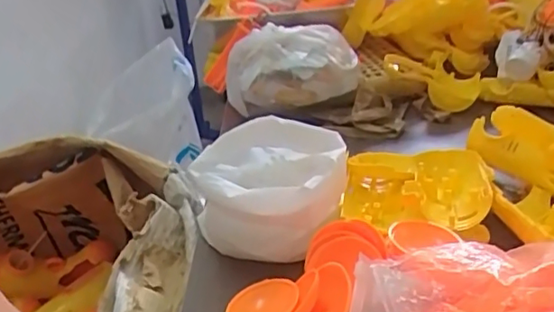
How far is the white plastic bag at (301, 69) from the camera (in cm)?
73.4
